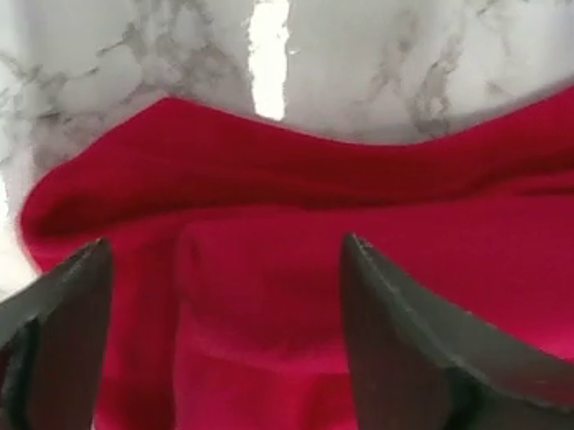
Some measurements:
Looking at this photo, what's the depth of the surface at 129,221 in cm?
17.7

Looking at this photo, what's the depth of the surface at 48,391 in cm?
9.5

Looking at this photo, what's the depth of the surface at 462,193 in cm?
20.5

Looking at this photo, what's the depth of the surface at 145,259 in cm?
18.4

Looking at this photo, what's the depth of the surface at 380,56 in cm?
18.4

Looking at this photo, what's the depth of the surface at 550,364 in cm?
8.3

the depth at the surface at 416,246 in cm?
17.3

